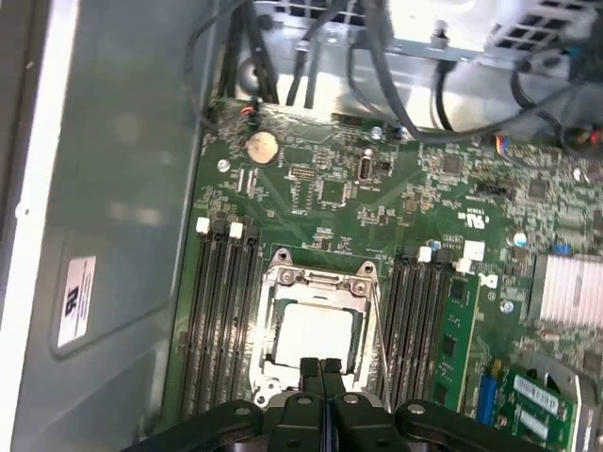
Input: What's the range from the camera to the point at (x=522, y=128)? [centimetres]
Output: I'd estimate 25.3 cm.
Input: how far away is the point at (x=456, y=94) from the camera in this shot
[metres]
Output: About 0.255 m.
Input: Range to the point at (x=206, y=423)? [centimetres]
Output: Somewhere near 9.6 cm.
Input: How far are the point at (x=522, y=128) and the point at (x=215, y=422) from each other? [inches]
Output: The distance is about 10.4 in.
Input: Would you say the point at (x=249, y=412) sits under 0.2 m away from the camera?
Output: yep
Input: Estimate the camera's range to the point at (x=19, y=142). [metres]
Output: The camera is 0.092 m from the point at (x=19, y=142).
